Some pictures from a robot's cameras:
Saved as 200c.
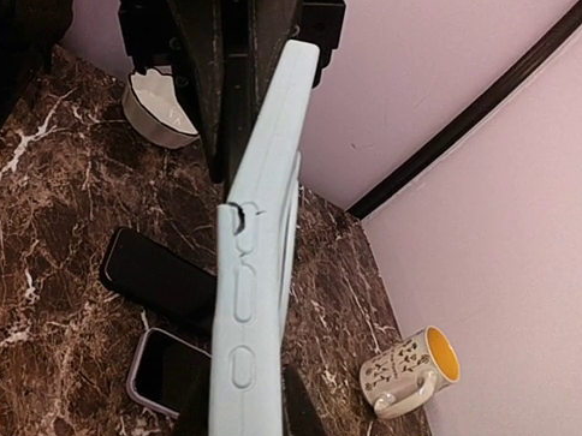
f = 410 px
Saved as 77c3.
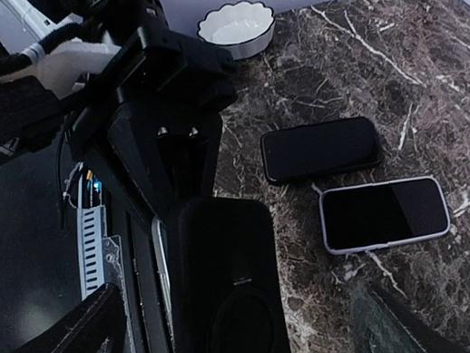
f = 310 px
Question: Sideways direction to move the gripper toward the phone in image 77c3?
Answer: right

